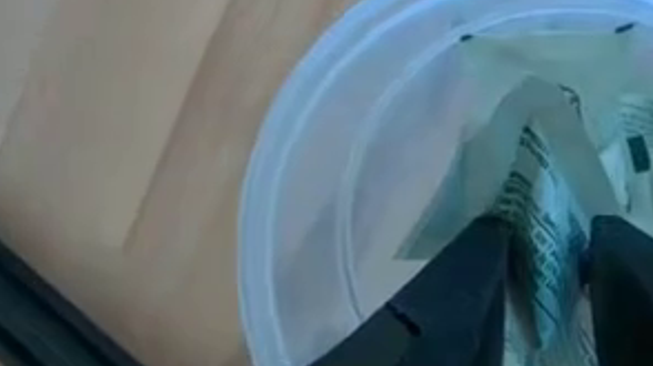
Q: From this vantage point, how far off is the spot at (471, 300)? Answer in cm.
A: about 7.6 cm
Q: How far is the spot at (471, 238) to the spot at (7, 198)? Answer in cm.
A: about 23.6 cm
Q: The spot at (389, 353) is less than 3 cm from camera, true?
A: no
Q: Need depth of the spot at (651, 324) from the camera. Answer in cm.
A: about 7.2 cm
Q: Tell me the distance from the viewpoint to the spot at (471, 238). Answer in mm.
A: about 94 mm
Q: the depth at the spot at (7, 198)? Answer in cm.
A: about 28.8 cm
